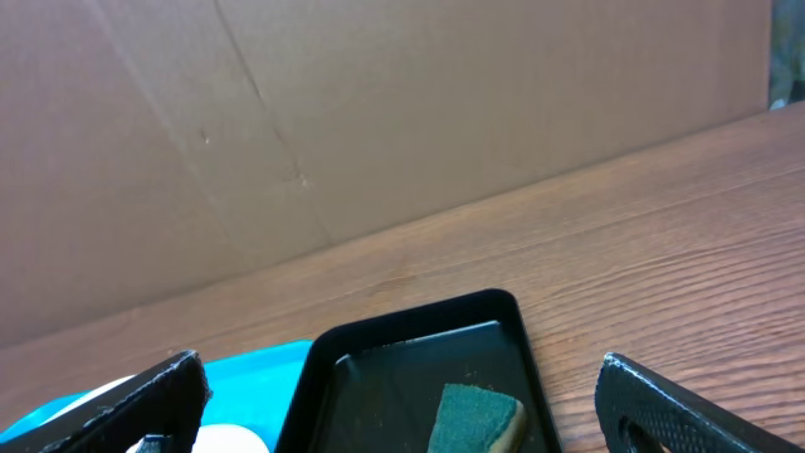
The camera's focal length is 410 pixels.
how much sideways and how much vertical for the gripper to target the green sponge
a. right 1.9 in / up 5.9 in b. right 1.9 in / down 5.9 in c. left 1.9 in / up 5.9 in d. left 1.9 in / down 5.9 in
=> b
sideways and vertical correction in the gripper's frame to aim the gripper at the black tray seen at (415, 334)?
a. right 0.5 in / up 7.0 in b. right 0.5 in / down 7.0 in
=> b
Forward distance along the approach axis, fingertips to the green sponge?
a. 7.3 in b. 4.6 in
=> b
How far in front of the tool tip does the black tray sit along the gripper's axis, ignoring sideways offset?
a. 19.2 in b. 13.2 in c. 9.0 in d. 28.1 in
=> c
